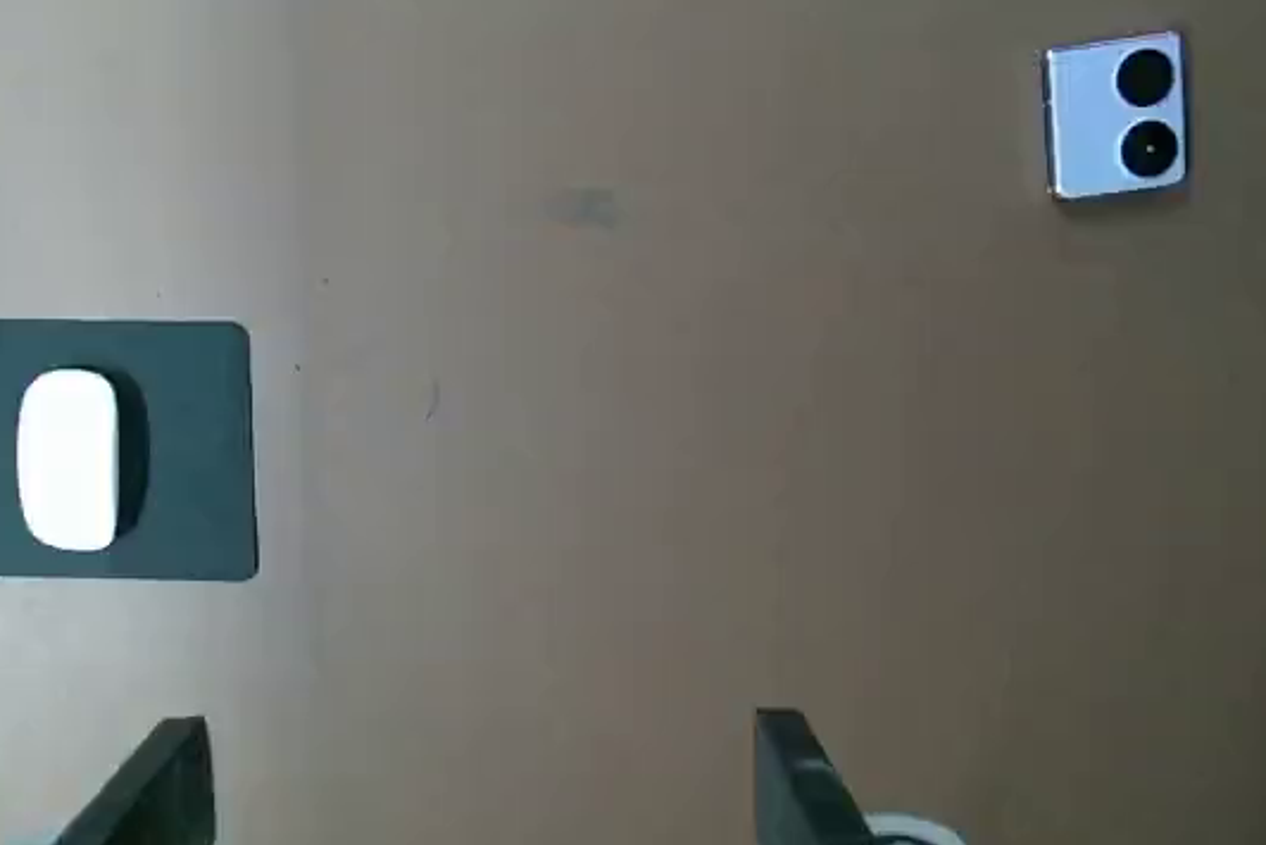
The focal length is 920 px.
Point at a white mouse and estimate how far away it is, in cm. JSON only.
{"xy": [70, 415], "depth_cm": 55.4}
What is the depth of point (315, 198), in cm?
54.9
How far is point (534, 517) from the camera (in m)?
0.573
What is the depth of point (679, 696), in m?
0.587
